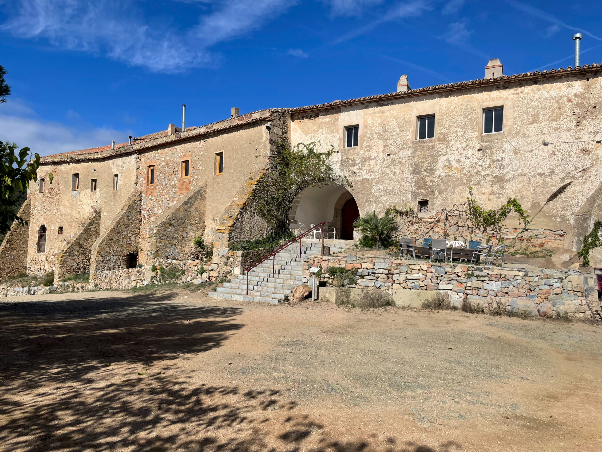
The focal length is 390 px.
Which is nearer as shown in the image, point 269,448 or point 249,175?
point 269,448

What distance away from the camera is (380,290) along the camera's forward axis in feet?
36.1

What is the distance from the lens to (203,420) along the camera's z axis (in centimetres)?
412

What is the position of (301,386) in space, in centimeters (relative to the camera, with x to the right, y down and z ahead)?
(0, 213, 516)

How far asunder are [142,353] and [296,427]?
3.44 metres

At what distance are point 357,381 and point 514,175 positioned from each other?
10.6 metres

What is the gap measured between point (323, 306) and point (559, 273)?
587cm

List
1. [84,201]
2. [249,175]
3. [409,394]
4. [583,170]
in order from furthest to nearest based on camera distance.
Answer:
[84,201]
[249,175]
[583,170]
[409,394]

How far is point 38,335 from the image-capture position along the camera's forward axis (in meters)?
7.22

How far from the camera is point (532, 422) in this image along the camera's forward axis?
168 inches

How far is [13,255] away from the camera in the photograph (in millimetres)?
24891

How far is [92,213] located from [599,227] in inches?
964

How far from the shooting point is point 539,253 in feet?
40.2

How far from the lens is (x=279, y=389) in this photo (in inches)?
199

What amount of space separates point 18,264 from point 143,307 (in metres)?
19.4

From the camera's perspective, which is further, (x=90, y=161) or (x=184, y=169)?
(x=90, y=161)

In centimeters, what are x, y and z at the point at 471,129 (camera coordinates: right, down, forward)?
(602, -339, 1372)

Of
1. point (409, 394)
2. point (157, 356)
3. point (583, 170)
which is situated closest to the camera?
point (409, 394)

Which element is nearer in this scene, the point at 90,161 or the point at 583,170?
the point at 583,170

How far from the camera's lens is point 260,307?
1102 centimetres

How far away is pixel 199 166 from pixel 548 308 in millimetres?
15204

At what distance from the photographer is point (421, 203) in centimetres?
1466

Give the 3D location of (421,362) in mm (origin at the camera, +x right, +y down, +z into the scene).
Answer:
(1961, 2208, 6309)
